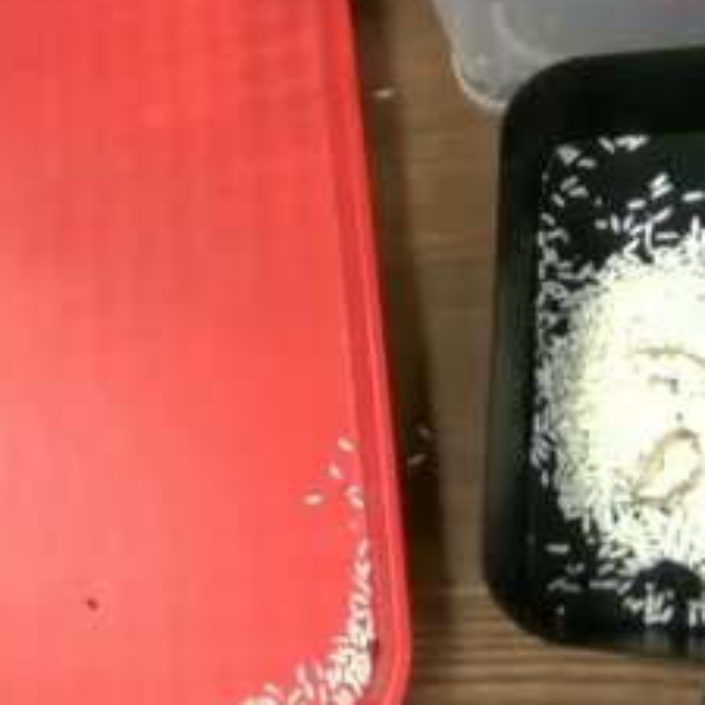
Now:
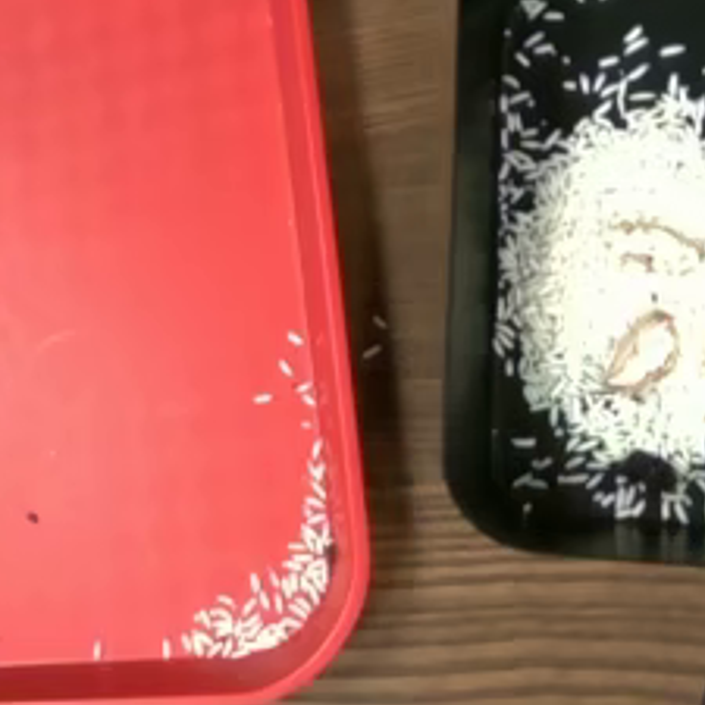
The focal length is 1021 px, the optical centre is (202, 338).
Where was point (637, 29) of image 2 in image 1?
[662, 177]
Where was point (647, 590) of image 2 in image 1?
[676, 693]
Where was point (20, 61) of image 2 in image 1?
[102, 185]
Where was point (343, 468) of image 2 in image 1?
[387, 566]
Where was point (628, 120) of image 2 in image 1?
[654, 257]
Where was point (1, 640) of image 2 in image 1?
out of view
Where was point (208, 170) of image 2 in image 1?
[270, 288]
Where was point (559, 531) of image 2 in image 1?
[591, 633]
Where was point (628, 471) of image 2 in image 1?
[656, 579]
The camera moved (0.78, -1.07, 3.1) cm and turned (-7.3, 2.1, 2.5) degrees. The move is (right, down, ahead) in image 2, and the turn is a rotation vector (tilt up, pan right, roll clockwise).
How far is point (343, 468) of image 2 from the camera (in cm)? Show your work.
In image 1: (387, 566)
Lens distortion: small
Without the rotation = (387, 566) rotated by (7.3, -2.1, -2.5) degrees = (352, 424)
Disparity in y = 424 - 468 = -44 px
Pixels from centre = 424 - 338 = 86 px
Depth = (focal length · move down - pixels from centre · move ahead) / disparity = (1021 · (-1.07) - 86 · 3.1) / (-44) = (-1092.47 - 266.6) / (-44) = -1359.07 / (-44) = 30.9 cm
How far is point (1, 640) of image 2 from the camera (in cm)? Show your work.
In image 1: out of view, so can't triangulate
Estimated depth ≈ 35.8 cm
